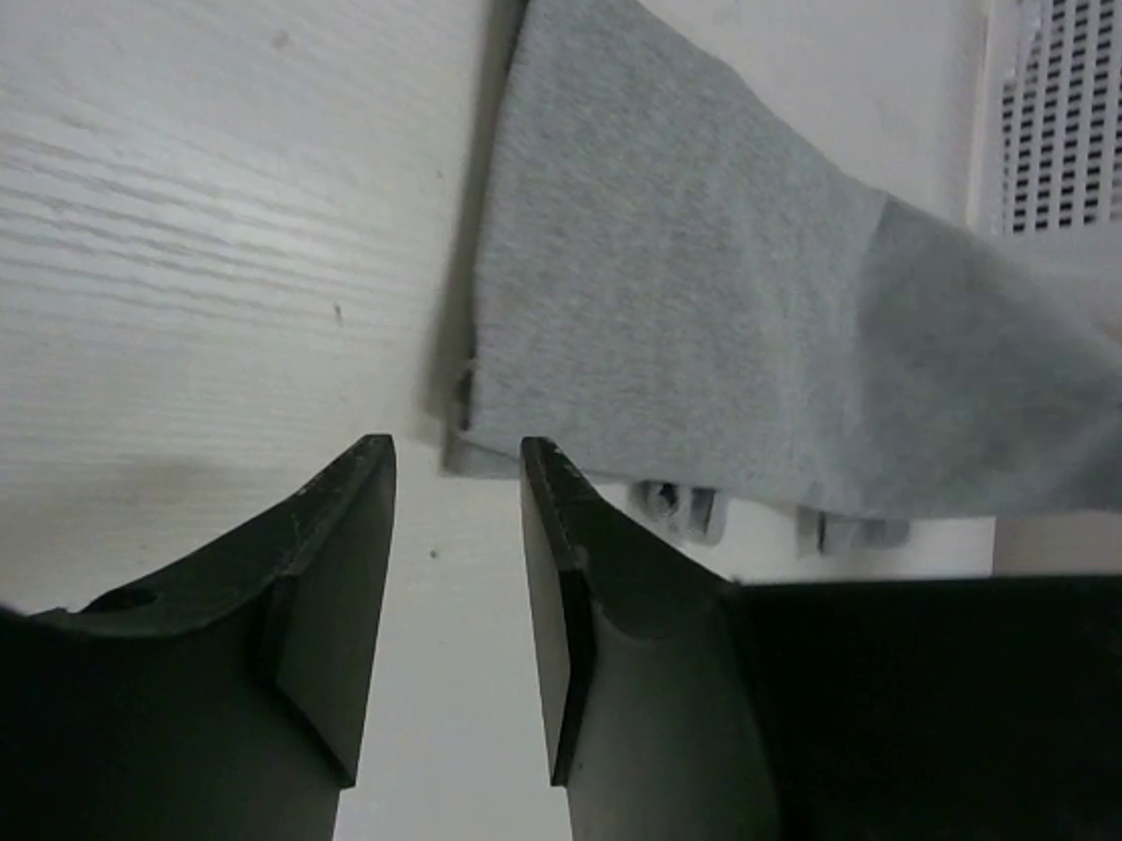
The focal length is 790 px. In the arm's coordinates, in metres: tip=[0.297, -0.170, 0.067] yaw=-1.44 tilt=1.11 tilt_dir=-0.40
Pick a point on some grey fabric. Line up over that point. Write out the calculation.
Grey fabric: at (710, 310)
Where the gripper would land: (293, 437)
Error right in the picture: about 0.172 m
Error up in the picture: about 0.038 m
Picture right, in the arm's axes = (cos(yaw), sin(yaw)) = (cos(-1.44), sin(-1.44)) = (0.130, -0.991)
Picture up, in the arm's axes = (-sin(yaw), cos(yaw)) = (0.991, 0.130)
Move = error right * picture right + error up * picture up = 0.172 * (0.130, -0.991) + 0.038 * (0.991, 0.130) = (0.060, -0.166) m
Goal = tip + move = (0.297, -0.170) + (0.060, -0.166) = (0.357, -0.336) m
Distance to move = sqrt(0.060^2 + (-0.166)^2) = 0.177 m
Lined up already (within 0.02 m)? 0.177 >= 0.02, so no
